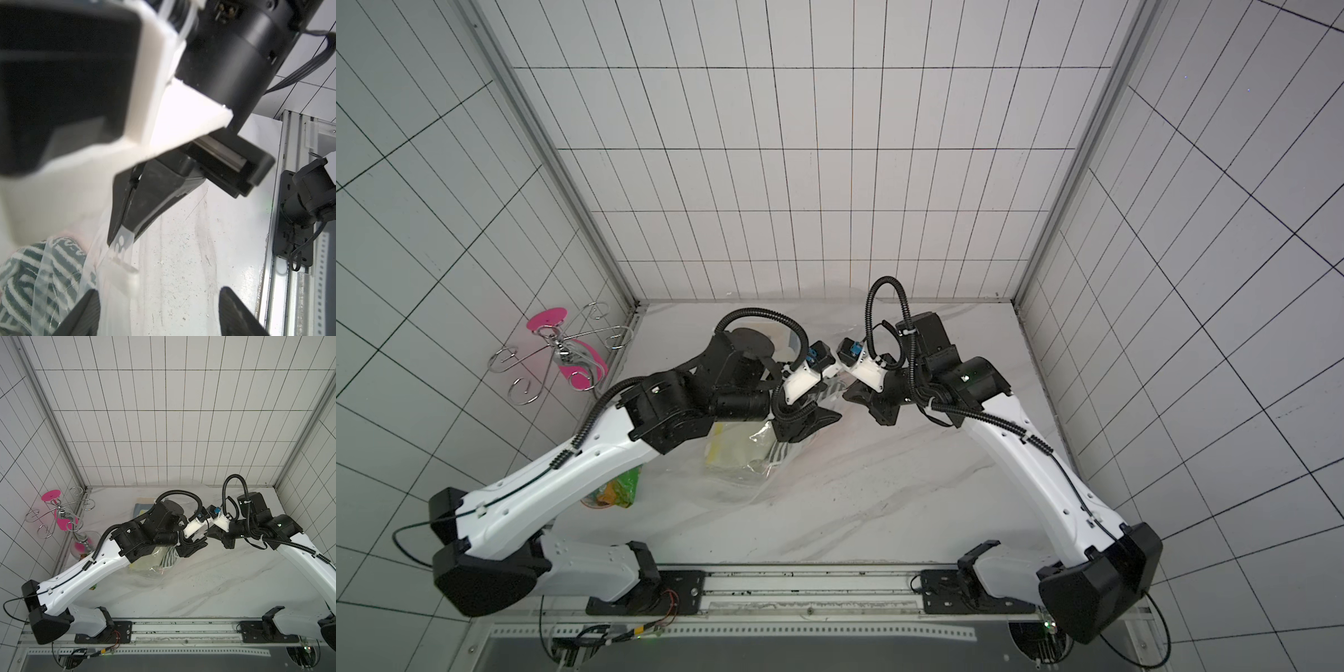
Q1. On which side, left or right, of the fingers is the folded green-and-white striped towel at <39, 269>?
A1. The folded green-and-white striped towel at <39, 269>? left.

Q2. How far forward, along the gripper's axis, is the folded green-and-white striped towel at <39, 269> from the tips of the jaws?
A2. 20.6 centimetres along the approach axis.

